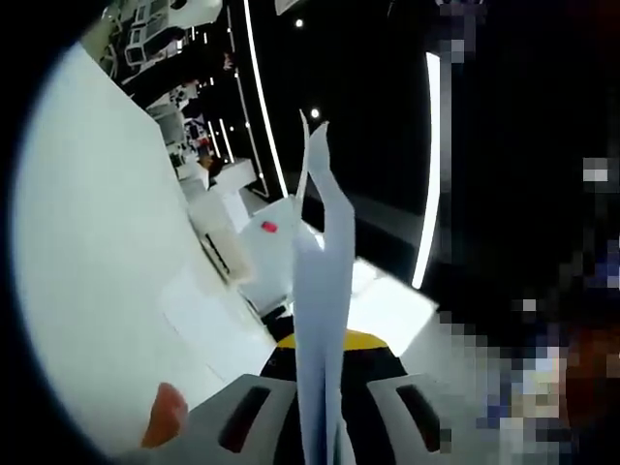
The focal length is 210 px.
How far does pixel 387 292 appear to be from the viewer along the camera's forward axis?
2936 millimetres

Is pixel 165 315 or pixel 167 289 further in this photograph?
pixel 167 289

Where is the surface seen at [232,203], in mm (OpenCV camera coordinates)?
(-500, -162, 1001)

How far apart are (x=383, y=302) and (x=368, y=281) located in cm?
47.5

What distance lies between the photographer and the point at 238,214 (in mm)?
1050

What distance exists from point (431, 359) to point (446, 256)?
4.399 feet

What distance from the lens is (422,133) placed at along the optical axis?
187.8 centimetres

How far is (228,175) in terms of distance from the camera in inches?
192.29

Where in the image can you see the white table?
(97,252)

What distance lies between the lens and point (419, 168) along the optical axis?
83.48 inches

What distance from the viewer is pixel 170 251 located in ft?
0.789

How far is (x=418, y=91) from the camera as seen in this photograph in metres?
1.627

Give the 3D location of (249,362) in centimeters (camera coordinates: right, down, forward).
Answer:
(-13.8, 22.9, 29.3)

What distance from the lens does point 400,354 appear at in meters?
2.099

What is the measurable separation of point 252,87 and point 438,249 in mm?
4943

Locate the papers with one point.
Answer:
(324, 291)

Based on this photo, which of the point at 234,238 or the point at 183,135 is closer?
the point at 234,238

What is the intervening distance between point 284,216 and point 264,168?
4.116 m

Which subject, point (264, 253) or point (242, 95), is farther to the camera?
point (242, 95)
